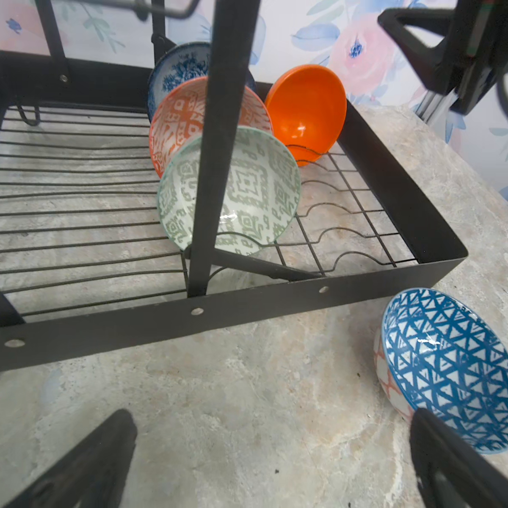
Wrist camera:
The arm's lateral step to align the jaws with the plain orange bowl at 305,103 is five centimetres to the right.
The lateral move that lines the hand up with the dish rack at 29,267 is twenty centimetres to the left.
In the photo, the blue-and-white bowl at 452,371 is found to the right of the gripper.
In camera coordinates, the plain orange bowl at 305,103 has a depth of thirty-six centimetres.
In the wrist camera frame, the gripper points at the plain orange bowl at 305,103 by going up.
